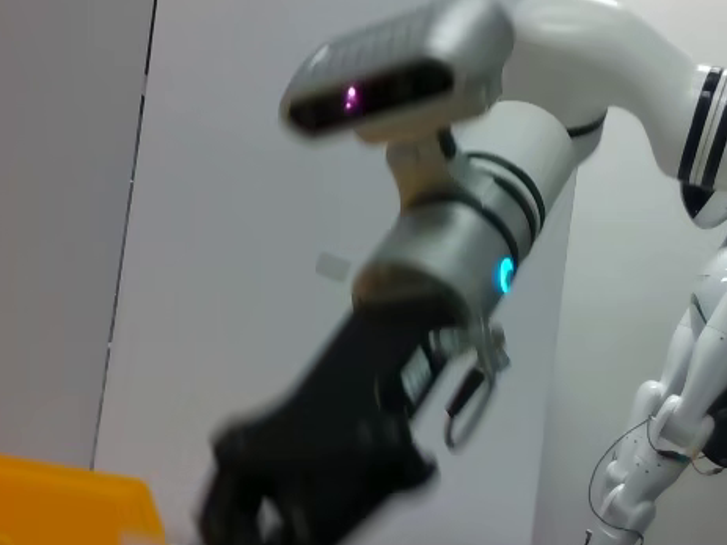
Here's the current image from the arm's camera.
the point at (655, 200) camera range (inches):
96.9
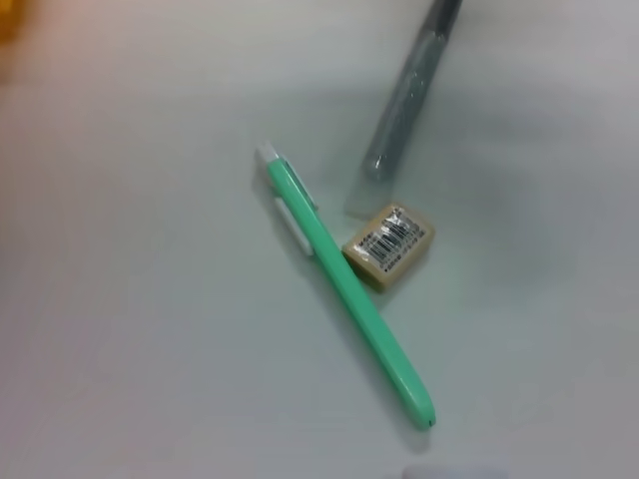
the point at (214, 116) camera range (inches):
10.8
